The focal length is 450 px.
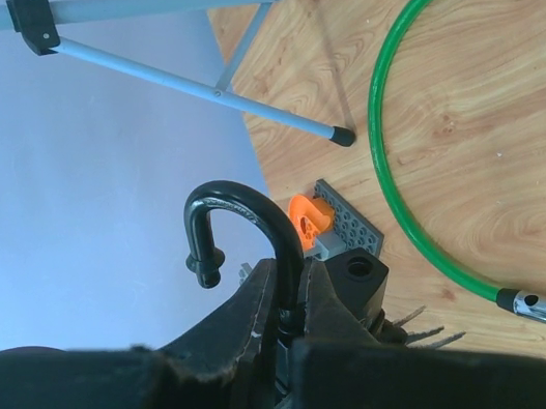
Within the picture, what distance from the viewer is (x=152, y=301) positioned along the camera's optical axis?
713 millimetres

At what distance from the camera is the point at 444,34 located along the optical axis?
1.153 feet

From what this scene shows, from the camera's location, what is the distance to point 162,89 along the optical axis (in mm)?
767

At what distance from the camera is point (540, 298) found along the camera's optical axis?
0.32 m

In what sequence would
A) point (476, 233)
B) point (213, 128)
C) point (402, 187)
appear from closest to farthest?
point (476, 233)
point (402, 187)
point (213, 128)

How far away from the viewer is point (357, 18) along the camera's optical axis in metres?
0.44

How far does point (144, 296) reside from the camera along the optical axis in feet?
2.33

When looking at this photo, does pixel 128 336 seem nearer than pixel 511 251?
No

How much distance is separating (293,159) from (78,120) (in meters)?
0.35

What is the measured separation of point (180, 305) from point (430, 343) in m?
0.41

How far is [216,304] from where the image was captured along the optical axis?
74.7 cm

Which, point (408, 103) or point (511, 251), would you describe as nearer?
point (511, 251)

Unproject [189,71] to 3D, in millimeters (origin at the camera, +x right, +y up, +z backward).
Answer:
(-144, 230, -787)

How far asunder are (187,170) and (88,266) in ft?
0.71

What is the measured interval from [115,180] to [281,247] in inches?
25.42

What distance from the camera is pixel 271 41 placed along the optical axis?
0.60m

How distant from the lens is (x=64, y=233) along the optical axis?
0.68 meters

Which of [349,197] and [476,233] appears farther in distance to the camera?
[349,197]

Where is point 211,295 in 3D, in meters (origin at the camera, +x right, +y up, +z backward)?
(-0.100, -0.152, -0.747)

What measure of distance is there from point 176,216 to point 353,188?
1.104 ft

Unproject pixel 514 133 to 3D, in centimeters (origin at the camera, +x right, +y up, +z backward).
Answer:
(18.0, 5.3, -32.0)

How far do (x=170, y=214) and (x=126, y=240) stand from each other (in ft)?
0.26

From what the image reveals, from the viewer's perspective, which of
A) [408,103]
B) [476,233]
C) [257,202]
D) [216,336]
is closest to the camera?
[216,336]
